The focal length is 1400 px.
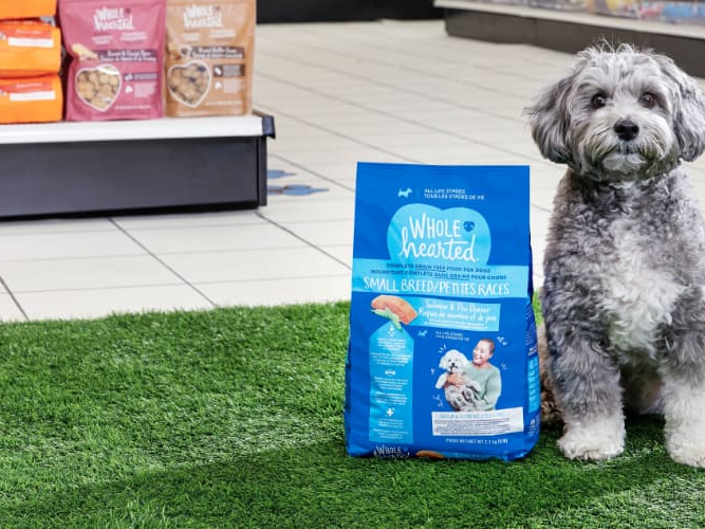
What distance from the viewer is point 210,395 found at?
3.16 meters

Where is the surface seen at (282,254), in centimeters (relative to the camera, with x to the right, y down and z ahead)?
(-23, -3, 470)

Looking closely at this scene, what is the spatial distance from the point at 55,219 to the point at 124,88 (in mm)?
552

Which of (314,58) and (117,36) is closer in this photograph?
(117,36)

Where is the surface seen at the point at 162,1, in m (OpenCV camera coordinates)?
(-0.69, -0.95, 5.06)

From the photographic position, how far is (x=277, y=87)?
377 inches

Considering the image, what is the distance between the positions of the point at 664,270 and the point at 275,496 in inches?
33.2

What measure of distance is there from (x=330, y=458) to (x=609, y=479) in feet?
1.79

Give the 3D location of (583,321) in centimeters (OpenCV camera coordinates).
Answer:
(45, 11, 271)

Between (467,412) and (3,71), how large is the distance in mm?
2860

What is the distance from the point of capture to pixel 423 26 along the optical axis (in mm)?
15256

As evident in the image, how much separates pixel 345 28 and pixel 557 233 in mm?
12458

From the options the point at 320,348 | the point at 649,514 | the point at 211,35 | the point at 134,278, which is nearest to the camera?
the point at 649,514

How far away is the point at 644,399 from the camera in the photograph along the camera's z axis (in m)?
2.98

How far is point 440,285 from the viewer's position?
270 cm

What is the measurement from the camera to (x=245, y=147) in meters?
5.30

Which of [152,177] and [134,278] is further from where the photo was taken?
[152,177]

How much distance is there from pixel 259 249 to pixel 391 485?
2.24 meters

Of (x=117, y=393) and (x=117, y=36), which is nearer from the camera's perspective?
(x=117, y=393)

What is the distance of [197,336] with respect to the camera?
364cm

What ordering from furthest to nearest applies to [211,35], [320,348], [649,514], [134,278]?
[211,35] → [134,278] → [320,348] → [649,514]

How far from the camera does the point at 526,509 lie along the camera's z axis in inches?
98.7

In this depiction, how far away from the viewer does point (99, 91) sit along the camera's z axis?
202 inches
